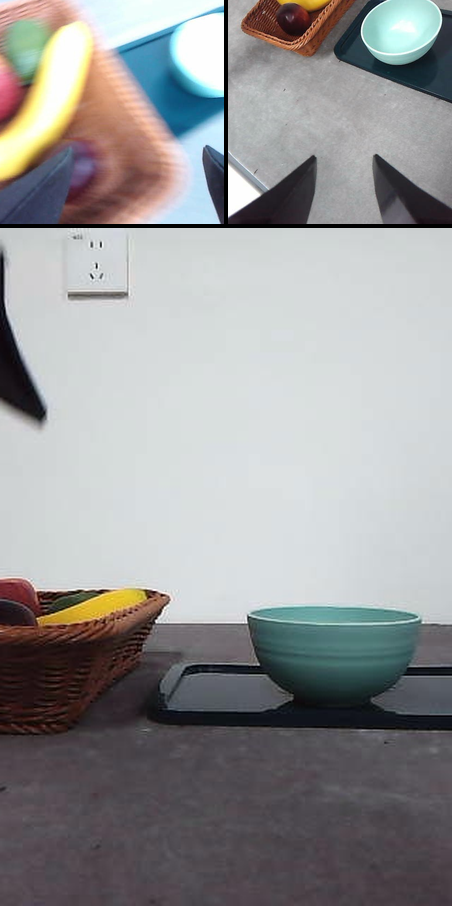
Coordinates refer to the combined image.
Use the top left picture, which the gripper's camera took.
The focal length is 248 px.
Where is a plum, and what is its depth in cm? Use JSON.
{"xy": [83, 168], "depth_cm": 21.8}
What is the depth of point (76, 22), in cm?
29.4
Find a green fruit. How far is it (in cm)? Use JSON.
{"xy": [26, 45], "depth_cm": 27.5}
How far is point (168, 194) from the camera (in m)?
0.223
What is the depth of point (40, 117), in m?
0.248
